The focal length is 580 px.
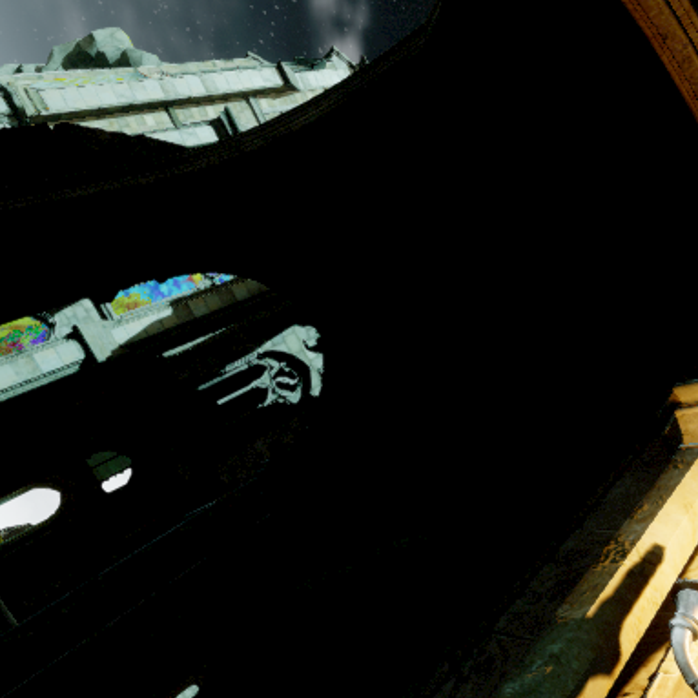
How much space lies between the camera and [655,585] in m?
1.52

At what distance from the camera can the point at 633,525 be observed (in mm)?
1705

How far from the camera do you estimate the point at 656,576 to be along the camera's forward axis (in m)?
1.54

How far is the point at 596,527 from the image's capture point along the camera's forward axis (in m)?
2.16

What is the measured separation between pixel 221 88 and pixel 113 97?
4.14 meters

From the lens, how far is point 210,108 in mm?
24582

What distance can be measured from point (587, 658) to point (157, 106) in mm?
24930

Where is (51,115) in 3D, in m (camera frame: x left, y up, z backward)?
(9.18, 7.19, -20.98)

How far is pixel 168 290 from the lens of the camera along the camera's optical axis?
26924mm

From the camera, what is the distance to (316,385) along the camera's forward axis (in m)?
23.3

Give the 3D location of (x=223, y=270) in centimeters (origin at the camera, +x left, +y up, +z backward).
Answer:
(116, 71, -597)

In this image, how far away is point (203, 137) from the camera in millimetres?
17347

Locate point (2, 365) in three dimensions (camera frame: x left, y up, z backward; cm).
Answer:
(691, -46, -1303)

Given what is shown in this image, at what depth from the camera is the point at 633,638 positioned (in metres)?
1.42
